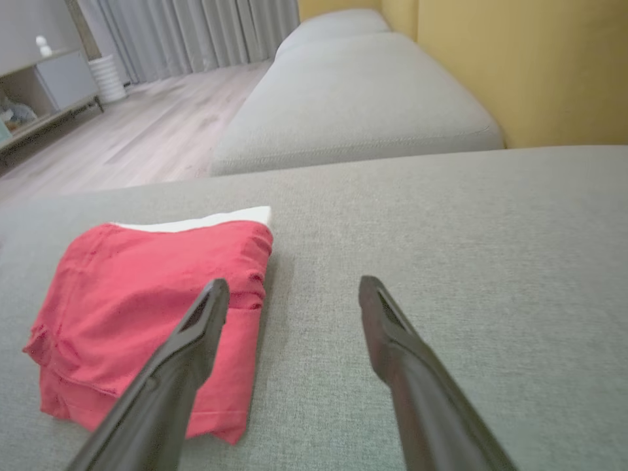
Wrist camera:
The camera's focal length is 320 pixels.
the point at (265, 164) distance to camera = 614 mm
estimated depth of the point at (518, 384) = 185 mm
distance from camera to the point at (422, 424) = 64 mm
proximity winner the point at (297, 209) vs the point at (546, 140) = the point at (297, 209)
depth to the point at (621, 217) = 287 mm
